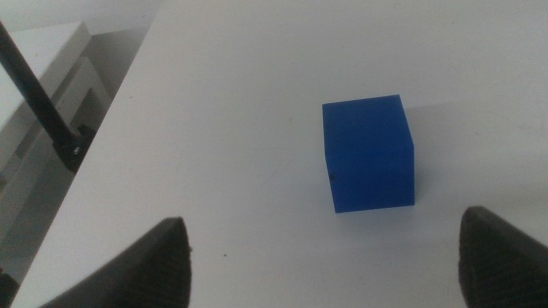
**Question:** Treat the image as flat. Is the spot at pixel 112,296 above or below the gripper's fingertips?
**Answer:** below

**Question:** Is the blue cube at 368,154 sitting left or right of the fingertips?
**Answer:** right

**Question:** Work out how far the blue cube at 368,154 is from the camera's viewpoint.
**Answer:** roughly 23.2 centimeters

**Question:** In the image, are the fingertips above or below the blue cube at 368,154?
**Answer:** below

